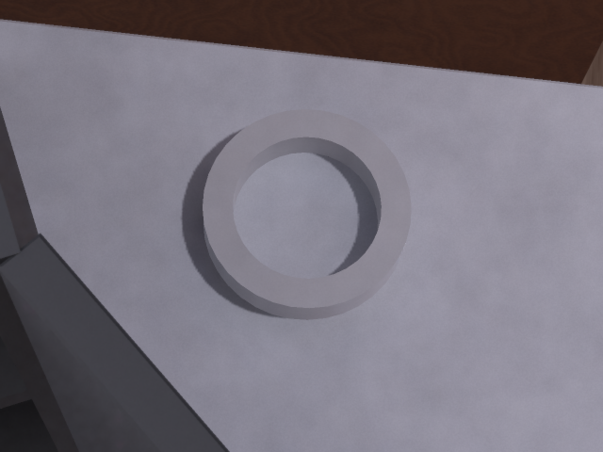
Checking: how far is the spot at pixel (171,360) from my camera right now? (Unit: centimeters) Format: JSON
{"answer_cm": 92.1}
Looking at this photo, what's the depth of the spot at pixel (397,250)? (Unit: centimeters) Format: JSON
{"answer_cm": 91.8}
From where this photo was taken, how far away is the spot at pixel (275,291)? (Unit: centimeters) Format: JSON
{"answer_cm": 90.9}
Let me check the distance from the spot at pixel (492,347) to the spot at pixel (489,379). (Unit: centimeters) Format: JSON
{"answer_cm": 1.7}
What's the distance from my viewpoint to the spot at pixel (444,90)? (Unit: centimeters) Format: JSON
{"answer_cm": 97.1}
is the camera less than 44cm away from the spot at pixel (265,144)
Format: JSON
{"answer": false}
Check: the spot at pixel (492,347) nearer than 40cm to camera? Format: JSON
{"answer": false}
